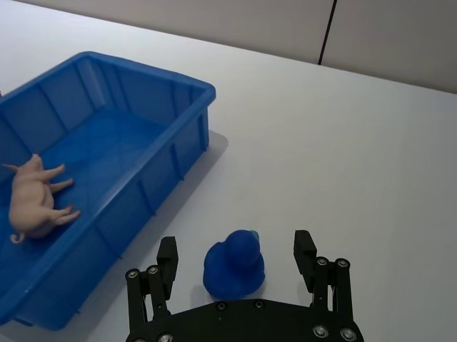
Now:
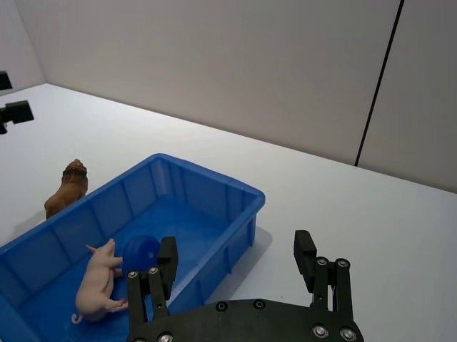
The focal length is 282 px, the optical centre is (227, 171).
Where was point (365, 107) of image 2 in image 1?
out of view
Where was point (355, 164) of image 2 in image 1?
[319, 62]
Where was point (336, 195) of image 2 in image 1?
[297, 95]
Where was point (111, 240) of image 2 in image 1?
[35, 156]
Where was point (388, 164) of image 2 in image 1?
[352, 61]
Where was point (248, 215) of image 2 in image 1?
[196, 109]
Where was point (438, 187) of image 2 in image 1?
[401, 82]
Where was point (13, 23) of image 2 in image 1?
out of view
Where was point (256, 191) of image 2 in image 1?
[204, 84]
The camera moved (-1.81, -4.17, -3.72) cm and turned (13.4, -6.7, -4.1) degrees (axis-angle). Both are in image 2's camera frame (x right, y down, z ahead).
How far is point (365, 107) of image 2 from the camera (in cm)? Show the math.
In image 1: out of view, so can't triangulate
Estimated depth ≈ 43.9 cm
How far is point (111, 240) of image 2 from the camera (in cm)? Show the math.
In image 1: (35, 156)
Lens distortion: small
With the camera's turn undone = (35, 156) rotated by (-13.4, 6.7, 4.1) degrees = (78, 209)
Parallax in x = 78 - 111 = -33 px
Pixels from centre = 78 - 227 = -149 px
Depth = (focal length × move right - pixels from centre × move ahead) / parallax = (282 × (-1.81) - (-149) × (-3.72)) / (-33) = (-510.42 - 554.28) / (-33) = -1064.7 / (-33) = 32.3 cm
